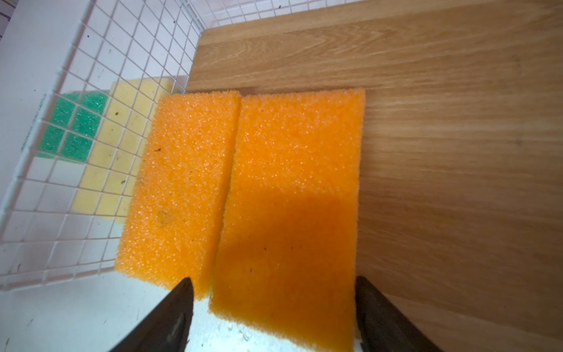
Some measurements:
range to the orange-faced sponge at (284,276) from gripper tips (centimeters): 1.0
